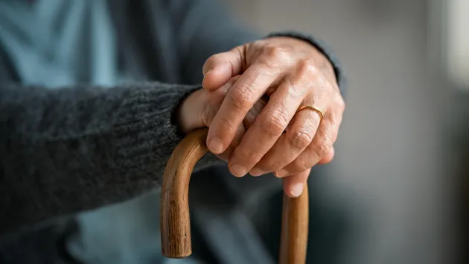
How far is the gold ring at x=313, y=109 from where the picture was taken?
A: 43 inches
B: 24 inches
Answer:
B
